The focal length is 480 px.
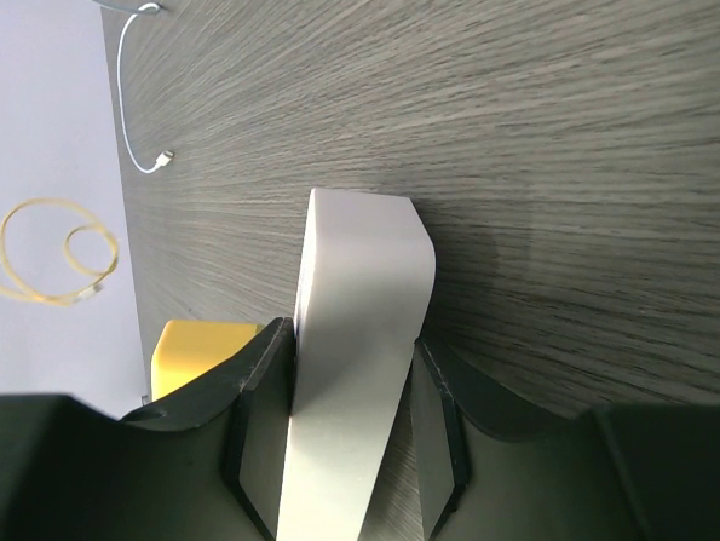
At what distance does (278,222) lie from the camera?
9.61 inches

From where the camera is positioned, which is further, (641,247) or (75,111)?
(75,111)

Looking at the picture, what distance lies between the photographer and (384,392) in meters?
0.134

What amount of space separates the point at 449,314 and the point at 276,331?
53 mm

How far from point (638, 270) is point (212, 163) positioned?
0.942 ft

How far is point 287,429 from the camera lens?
0.417ft

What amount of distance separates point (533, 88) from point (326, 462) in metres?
0.121

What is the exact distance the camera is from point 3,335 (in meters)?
0.689

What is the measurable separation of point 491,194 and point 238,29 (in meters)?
0.198

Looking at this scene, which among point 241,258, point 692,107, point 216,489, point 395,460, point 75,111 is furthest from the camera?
point 75,111

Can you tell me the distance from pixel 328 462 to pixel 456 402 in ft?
0.263

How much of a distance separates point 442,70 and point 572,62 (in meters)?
0.042

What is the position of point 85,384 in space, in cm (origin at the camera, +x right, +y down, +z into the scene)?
(-44.4, 18.4, 75.9)

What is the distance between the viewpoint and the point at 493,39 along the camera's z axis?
0.120 metres

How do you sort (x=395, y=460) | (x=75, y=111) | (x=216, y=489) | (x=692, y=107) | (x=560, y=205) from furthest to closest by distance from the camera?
(x=75, y=111), (x=395, y=460), (x=560, y=205), (x=692, y=107), (x=216, y=489)

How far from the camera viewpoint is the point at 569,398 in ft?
0.375

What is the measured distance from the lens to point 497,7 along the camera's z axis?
11.8 centimetres

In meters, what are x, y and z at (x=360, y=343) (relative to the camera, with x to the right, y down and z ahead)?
(0.000, 0.019, 0.124)

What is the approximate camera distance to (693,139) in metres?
0.086

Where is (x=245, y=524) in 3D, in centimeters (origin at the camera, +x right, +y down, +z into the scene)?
(-2.0, 4.5, 8.3)

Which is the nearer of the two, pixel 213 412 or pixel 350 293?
pixel 213 412

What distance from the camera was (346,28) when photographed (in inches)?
6.81

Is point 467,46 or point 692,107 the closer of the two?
point 692,107
